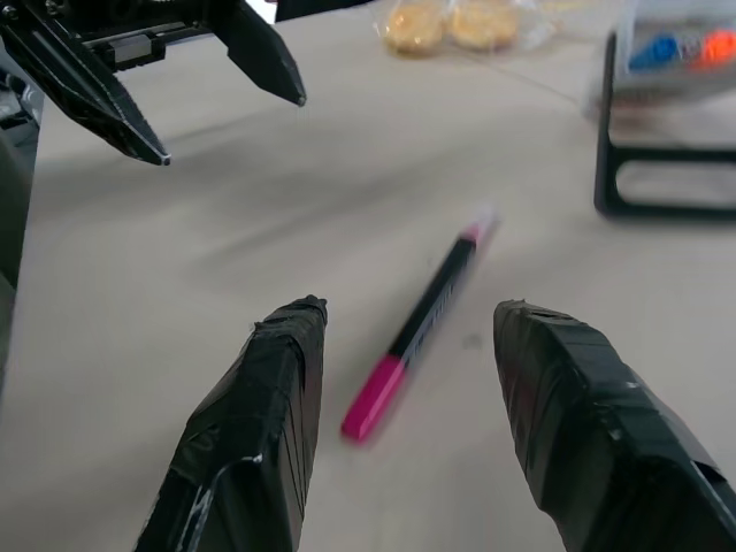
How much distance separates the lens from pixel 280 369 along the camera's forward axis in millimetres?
68

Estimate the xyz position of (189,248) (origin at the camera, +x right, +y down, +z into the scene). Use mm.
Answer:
(-89, -14, 232)

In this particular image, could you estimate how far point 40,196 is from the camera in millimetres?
289

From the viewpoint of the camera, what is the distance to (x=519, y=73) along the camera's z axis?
37.0 cm

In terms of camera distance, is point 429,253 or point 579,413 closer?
point 579,413

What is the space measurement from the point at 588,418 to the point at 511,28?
1.410 ft

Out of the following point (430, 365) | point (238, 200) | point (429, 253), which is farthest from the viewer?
point (238, 200)

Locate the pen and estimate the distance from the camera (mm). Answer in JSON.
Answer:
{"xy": [426, 321], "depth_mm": 178}

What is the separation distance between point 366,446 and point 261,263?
0.349ft

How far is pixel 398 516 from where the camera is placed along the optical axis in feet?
0.403

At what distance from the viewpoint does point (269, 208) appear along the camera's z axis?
0.251 metres

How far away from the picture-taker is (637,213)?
213 mm

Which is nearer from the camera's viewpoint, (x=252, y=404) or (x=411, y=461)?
(x=252, y=404)

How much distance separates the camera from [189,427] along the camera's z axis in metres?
0.063

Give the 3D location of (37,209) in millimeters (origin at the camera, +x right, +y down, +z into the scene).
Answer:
(-202, -41, 278)

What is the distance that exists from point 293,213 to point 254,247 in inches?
1.27

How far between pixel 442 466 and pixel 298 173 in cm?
19.4

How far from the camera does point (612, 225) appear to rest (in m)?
0.217
